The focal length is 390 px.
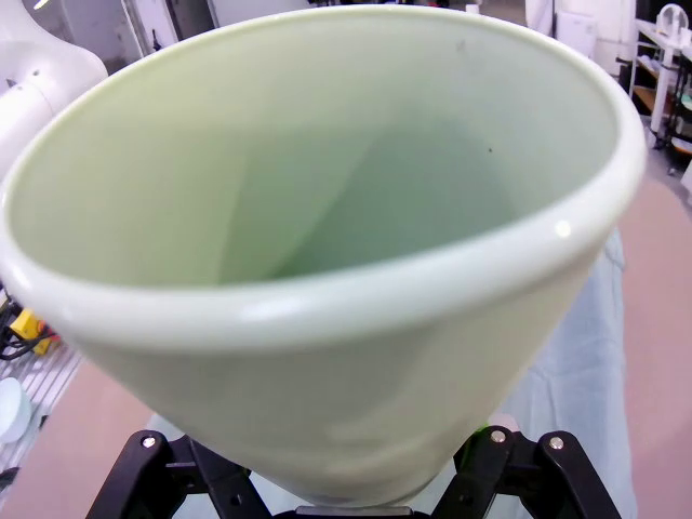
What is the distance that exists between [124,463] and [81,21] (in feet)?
11.81

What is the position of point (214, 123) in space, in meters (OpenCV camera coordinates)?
(-0.039, -0.041, 0.102)

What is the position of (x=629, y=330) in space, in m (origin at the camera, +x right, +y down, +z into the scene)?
(0.215, 0.048, 0.248)

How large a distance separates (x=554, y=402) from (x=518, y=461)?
16.5cm

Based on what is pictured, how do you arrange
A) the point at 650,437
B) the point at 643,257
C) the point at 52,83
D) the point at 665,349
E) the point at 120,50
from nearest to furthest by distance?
the point at 650,437
the point at 665,349
the point at 643,257
the point at 52,83
the point at 120,50

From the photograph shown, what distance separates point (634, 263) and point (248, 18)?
4.17 metres

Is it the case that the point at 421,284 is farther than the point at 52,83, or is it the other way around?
the point at 52,83

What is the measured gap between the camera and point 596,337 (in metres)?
0.24

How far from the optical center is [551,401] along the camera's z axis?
0.726 feet

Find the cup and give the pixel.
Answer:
[325, 216]

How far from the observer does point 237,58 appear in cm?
9.7

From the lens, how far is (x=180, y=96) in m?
0.09

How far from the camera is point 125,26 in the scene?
94.35 inches

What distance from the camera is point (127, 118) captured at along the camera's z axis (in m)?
0.08

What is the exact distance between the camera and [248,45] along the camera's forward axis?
0.10 metres

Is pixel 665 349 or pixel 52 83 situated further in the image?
pixel 52 83

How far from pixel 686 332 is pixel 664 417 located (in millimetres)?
84

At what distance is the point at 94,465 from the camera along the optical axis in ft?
0.79
